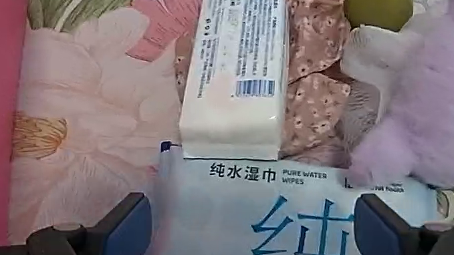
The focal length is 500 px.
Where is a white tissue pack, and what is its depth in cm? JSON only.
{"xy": [236, 63], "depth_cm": 21.5}
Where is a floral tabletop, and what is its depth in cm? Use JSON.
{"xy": [82, 89], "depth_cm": 24.5}
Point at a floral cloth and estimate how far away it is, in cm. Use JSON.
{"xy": [316, 69], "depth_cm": 23.4}
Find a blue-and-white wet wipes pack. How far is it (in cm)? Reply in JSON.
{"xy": [276, 243], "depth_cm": 18.7}
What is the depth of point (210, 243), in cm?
18.5
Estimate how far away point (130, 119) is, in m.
0.237
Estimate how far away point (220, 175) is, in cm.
20.5
